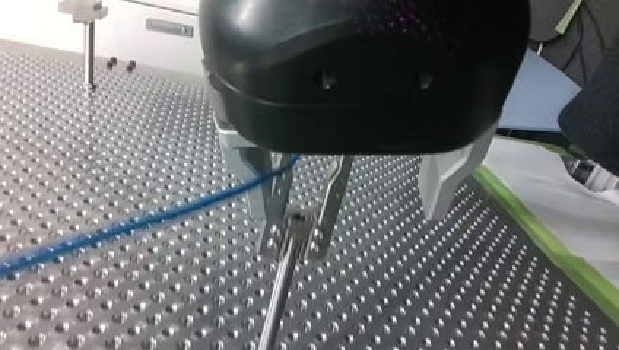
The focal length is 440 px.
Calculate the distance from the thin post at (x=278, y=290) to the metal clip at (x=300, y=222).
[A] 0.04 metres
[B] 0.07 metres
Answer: A
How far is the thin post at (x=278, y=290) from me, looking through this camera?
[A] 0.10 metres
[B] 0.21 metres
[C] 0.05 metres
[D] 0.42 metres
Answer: B
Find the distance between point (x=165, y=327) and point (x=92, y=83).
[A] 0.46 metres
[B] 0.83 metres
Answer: A
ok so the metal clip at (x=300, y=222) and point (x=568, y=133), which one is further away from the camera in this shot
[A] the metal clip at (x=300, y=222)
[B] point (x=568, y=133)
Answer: B
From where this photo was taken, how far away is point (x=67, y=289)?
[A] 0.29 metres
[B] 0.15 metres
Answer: A
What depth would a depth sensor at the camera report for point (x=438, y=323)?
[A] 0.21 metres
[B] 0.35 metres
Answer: B
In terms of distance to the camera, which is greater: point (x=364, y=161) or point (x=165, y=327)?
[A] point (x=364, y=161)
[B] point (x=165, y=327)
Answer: A
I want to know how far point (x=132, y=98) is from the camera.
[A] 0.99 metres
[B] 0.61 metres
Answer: B
